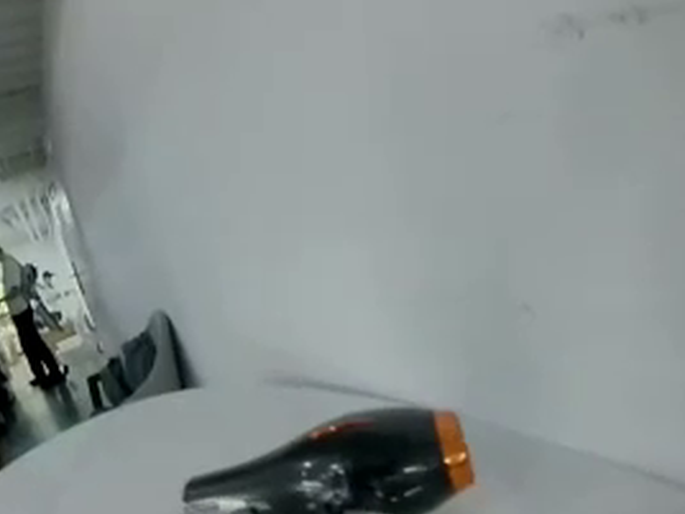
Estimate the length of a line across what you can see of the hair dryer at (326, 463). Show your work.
Real size ≈ 5.8 cm
Endpoints: (323, 424), (331, 511)
Apparent size = √((331 − 323)² + (511 − 424)²) = 87 px
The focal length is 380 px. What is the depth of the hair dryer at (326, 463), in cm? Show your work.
Distance = focal length × real size ÷ apparent size = 380 × 5.8 ÷ 87 = 25.3 cm
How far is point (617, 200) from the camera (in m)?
0.198
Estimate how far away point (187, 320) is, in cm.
103.5
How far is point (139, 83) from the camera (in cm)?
74.2
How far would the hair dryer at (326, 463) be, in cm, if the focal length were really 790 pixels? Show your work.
Distance = focal length × real size ÷ apparent size = 790 × 5.8 ÷ 87 = 52.7 cm
